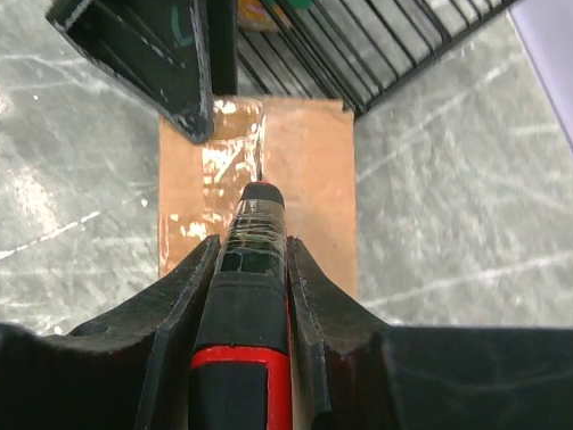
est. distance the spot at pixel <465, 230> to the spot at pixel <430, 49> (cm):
20
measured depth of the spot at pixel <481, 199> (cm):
49
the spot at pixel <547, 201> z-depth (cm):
51
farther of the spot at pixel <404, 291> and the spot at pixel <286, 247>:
spot at pixel <404, 291>
